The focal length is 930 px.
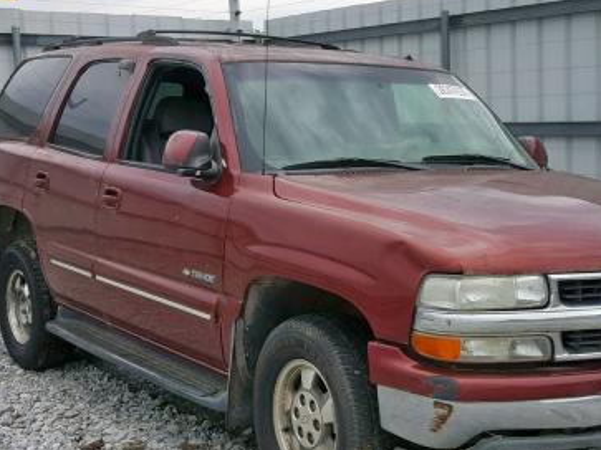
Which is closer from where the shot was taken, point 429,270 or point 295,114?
point 429,270

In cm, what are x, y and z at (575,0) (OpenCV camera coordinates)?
(254, -208, 848)

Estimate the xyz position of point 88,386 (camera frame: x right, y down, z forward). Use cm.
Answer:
(-128, 98, 573)

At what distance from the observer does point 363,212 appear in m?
3.46

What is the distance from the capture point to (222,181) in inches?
162

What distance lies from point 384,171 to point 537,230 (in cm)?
104

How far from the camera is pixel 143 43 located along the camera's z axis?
526 cm

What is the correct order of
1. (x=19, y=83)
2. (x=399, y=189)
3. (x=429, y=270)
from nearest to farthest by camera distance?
(x=429, y=270)
(x=399, y=189)
(x=19, y=83)

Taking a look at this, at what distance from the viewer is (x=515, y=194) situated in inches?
148

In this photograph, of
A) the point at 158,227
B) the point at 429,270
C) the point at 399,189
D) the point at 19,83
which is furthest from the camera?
the point at 19,83

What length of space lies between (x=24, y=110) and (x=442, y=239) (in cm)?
386

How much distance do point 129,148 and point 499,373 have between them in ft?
8.48

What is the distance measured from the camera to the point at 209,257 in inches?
163

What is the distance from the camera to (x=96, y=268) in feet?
16.6

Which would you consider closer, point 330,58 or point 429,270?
point 429,270

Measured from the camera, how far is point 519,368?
3107mm

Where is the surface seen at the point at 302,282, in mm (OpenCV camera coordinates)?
(8, 221, 3602)

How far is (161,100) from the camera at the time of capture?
16.1 ft

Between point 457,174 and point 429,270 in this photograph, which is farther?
point 457,174

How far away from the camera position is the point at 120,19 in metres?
11.8

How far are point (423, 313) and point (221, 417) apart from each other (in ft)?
7.15

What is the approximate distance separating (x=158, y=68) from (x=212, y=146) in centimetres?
96

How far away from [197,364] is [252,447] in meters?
0.52
